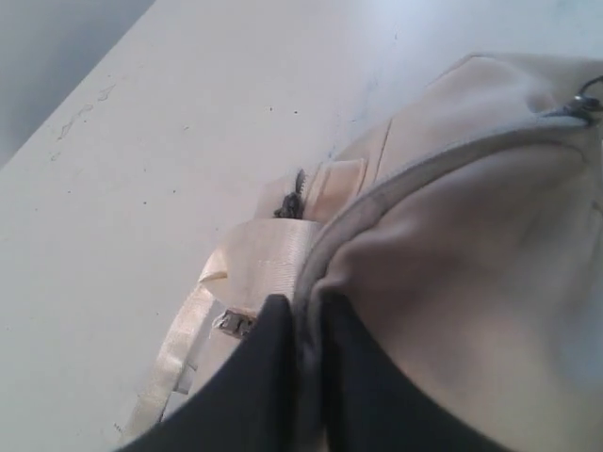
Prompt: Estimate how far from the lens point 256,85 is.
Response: That's 42.6 centimetres.

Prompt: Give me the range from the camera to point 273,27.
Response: I'd say 45.6 centimetres.

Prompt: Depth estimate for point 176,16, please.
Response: It's 49.0 centimetres away.

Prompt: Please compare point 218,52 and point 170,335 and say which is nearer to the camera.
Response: Point 170,335 is in front.

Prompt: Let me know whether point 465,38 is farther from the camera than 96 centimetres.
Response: No.

